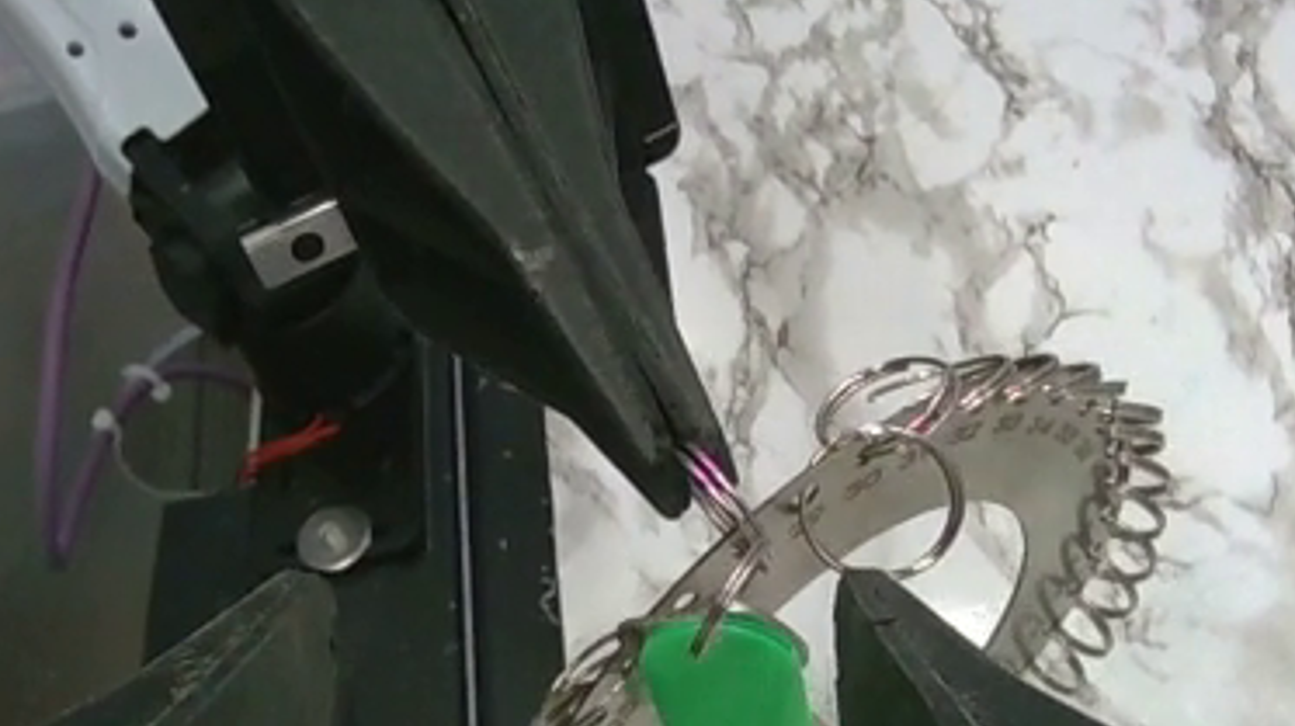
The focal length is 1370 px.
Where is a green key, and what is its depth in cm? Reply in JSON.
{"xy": [737, 699], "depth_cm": 18.0}
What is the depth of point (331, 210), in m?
0.234
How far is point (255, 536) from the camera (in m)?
0.542
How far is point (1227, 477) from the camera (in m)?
0.479
